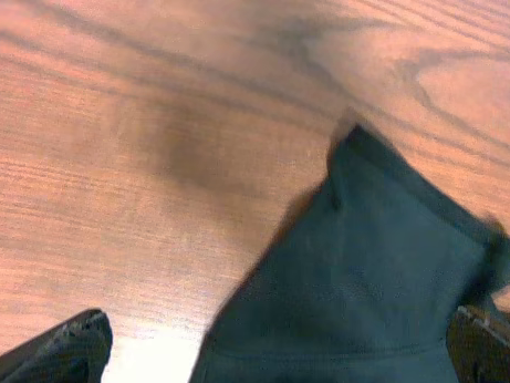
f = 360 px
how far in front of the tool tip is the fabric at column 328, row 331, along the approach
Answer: About 3.9 in, forward only.
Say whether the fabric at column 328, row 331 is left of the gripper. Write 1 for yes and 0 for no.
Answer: 0
